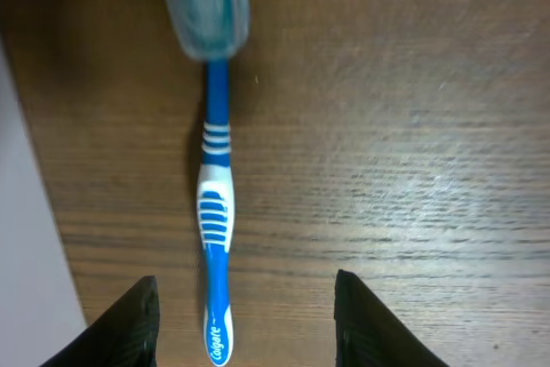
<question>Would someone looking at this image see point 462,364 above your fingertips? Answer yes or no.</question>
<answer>No</answer>
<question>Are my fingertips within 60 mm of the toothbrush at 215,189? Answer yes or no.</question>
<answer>Yes</answer>
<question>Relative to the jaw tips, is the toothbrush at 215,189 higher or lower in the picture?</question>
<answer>Higher</answer>
